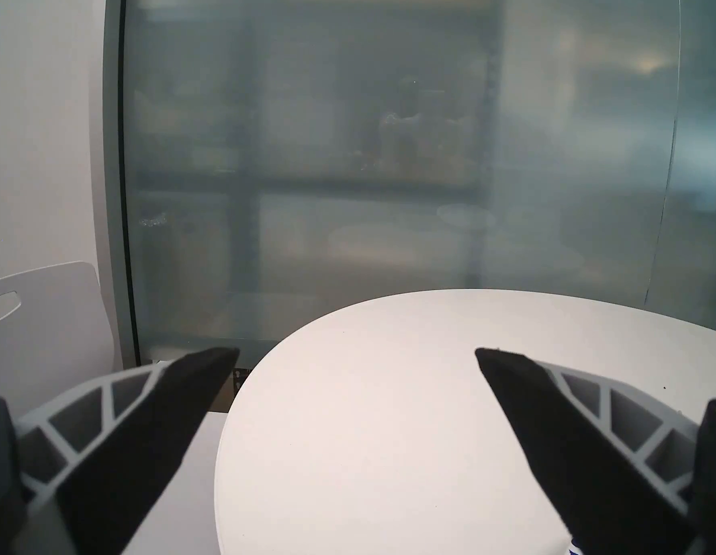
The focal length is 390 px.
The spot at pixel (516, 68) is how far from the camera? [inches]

31.7 in

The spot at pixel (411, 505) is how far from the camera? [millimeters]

316 mm

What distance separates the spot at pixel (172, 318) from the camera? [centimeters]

101.5 cm

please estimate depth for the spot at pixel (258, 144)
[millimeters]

877 mm

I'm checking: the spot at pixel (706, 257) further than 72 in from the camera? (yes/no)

No

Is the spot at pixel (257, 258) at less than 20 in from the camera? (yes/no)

No

